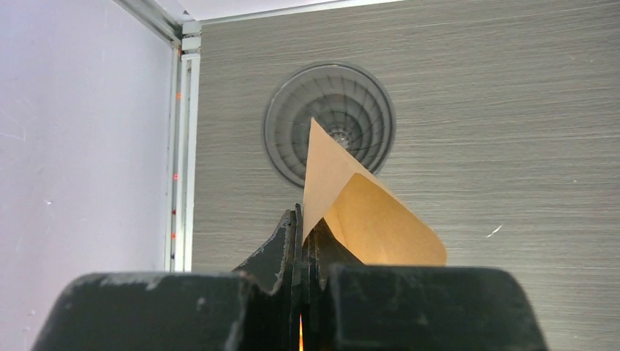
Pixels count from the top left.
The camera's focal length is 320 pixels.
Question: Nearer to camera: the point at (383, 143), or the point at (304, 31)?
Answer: point at (383, 143)

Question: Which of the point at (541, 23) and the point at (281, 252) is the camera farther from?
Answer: point at (541, 23)

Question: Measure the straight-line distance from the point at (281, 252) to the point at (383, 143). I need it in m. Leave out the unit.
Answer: 0.171

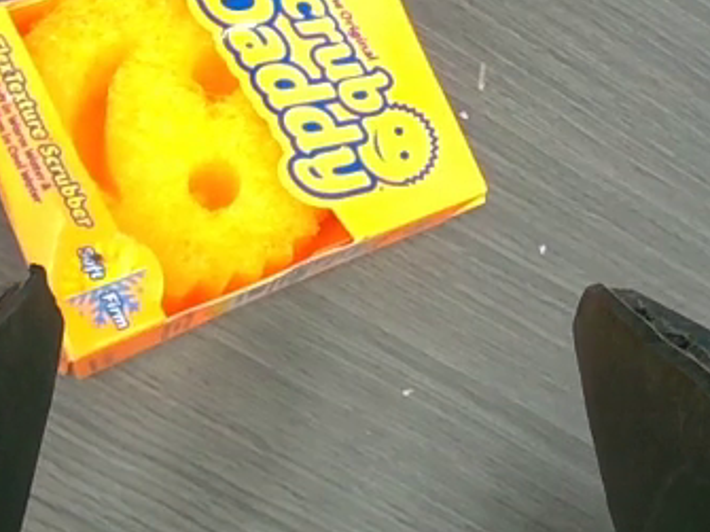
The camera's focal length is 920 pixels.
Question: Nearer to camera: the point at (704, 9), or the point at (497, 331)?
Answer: point at (497, 331)

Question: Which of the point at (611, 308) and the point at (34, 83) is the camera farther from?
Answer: point at (34, 83)

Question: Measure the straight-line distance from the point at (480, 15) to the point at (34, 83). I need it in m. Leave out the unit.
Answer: 0.171

